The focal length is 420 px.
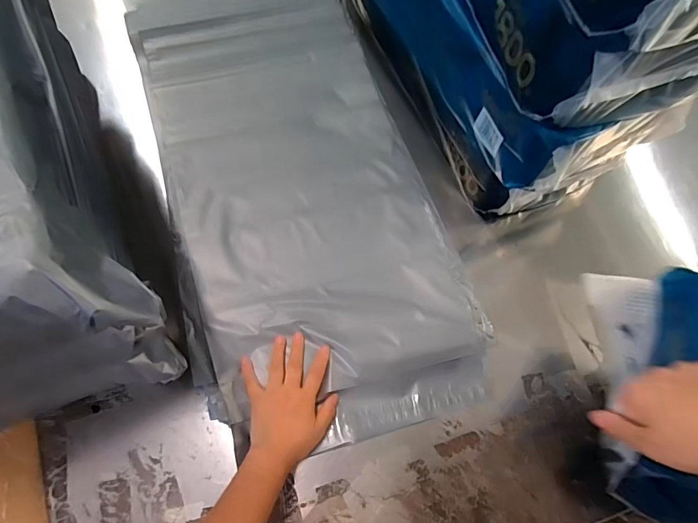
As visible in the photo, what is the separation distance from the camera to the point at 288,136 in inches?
27.17

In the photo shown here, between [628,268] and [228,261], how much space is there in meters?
1.546

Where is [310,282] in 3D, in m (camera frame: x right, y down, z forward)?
(-0.055, 0.032, 0.600)

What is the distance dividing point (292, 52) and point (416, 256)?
409 millimetres

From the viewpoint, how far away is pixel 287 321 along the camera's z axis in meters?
0.570

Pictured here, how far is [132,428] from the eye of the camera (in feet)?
1.682

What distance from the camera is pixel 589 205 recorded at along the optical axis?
1.634m

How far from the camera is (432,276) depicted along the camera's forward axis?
60.5 centimetres

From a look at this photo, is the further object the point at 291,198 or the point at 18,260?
the point at 291,198

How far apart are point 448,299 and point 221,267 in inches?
12.65

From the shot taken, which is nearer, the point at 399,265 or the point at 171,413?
the point at 171,413

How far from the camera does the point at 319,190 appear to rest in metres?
0.655

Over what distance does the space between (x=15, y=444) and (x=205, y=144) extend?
1.590 feet

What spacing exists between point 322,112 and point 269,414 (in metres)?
0.477

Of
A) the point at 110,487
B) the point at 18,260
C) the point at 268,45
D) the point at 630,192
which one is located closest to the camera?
the point at 18,260

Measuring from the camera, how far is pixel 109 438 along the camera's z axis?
1.659ft

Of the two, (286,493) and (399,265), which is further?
(399,265)

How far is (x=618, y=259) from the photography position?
161.2 cm

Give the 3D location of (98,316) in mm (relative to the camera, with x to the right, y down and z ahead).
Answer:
(-177, 40, 289)

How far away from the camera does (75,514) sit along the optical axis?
1.521 ft

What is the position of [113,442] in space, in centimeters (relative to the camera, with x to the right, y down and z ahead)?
(-29.9, 23.0, 50.4)

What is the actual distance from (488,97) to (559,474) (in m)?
0.479

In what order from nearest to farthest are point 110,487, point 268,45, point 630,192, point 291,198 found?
point 110,487 < point 291,198 < point 268,45 < point 630,192
